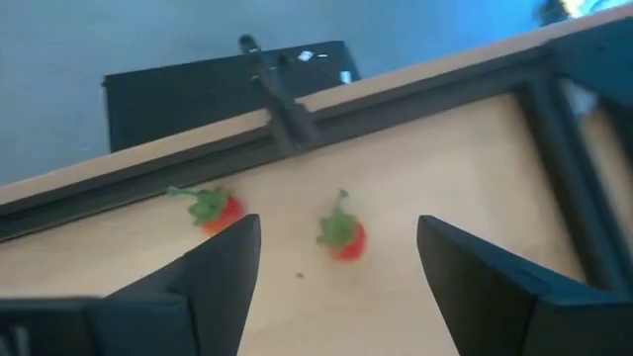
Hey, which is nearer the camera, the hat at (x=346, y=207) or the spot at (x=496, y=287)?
Not in frame
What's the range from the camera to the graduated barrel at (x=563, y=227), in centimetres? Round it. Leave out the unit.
Not in frame
